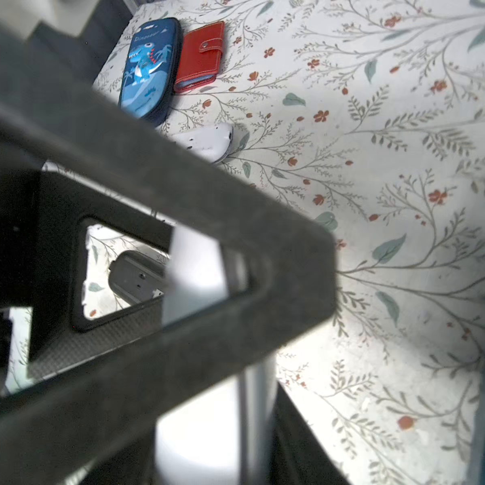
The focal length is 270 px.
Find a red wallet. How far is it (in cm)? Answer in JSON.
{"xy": [199, 55], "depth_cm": 42.6}
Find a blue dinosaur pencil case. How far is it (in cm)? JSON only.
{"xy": [148, 69], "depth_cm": 44.2}
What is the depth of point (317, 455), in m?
0.06
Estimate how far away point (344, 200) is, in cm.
27.0
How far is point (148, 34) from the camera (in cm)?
48.5
